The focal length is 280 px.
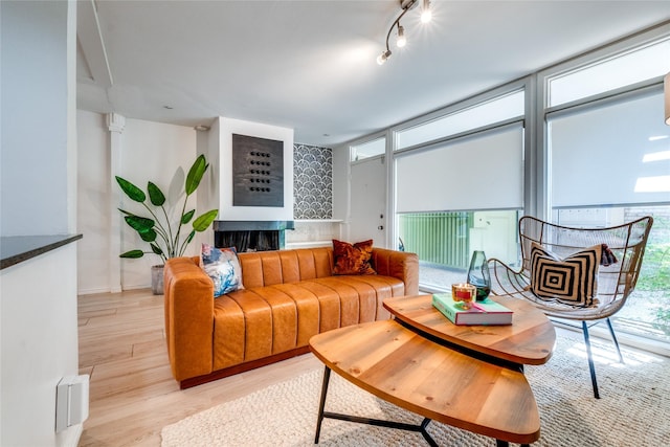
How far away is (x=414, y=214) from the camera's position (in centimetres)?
414

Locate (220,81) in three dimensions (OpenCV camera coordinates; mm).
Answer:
(-1155, -1434, 2824)

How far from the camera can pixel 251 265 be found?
95.6 inches

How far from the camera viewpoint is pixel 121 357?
2.01 m

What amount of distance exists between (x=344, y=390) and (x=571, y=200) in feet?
8.21

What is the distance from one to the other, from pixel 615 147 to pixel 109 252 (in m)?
5.56

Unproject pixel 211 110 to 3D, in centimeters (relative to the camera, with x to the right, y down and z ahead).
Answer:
(-157, -144, 357)

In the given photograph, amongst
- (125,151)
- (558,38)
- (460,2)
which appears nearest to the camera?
(460,2)

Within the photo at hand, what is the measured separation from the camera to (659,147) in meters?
2.05

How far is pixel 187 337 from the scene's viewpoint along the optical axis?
5.32 ft

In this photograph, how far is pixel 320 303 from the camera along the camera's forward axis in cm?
210

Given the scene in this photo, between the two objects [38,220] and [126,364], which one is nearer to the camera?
[38,220]

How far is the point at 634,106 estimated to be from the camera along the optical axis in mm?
2156

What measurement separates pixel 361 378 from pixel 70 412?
3.54 feet

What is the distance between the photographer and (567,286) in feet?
6.51

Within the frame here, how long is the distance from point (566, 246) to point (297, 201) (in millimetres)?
3921

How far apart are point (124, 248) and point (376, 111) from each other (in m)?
3.88

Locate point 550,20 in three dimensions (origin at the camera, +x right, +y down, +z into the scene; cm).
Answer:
(150, -141, 195)

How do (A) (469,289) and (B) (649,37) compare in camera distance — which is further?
(B) (649,37)

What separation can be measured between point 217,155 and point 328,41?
229cm

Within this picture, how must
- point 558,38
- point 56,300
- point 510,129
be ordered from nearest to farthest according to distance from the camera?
point 56,300 < point 558,38 < point 510,129

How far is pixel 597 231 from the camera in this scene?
207 cm

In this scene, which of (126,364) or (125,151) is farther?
(125,151)
